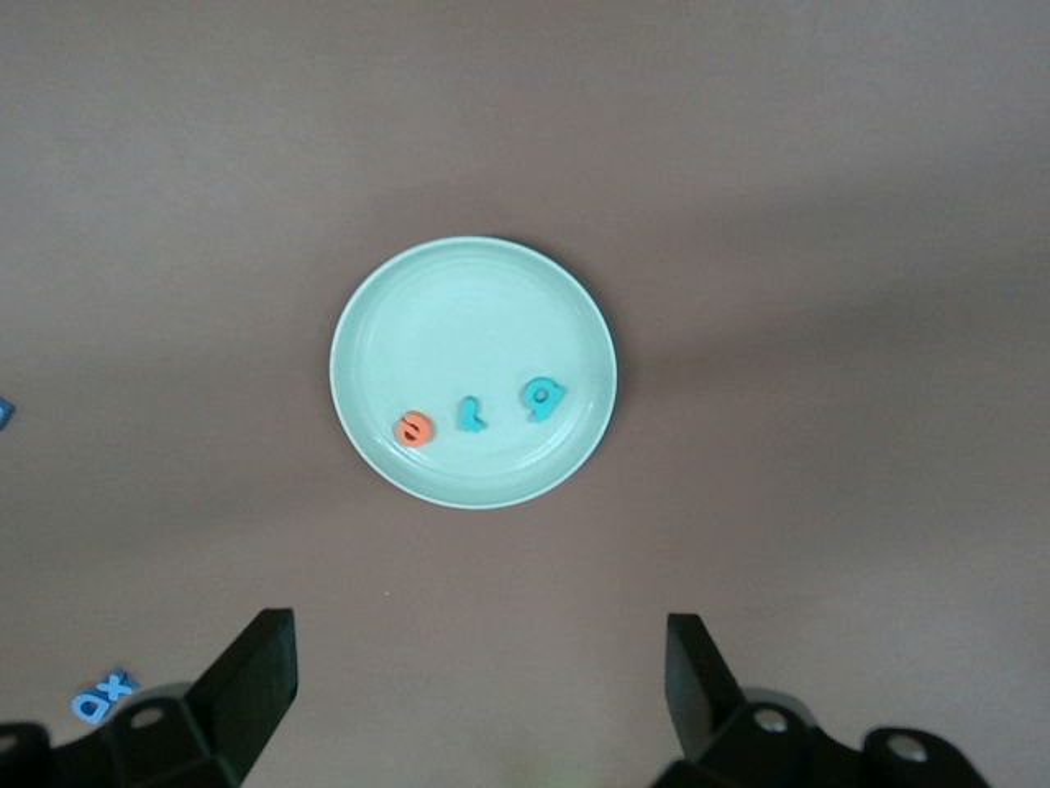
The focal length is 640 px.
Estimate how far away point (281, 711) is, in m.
0.142
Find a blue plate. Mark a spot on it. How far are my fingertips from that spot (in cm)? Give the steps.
Where the fingertips would meet: pixel (487, 628), depth ≈ 16.4 cm
Blue plate: pixel (471, 335), depth ≈ 45.2 cm
Ahead = object depth - fingertip depth = 45.2 - 16.4 = 28.8 cm
Right of the fingertips ≈ -3.0 cm
Down from the fingertips ≈ -10.3 cm
Distance = √(ahead² + right² + down²) = √(28.8² + (-3.0)² + (-10.3)²) = 30.7 cm
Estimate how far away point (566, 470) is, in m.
0.468
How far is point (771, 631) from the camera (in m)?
0.547
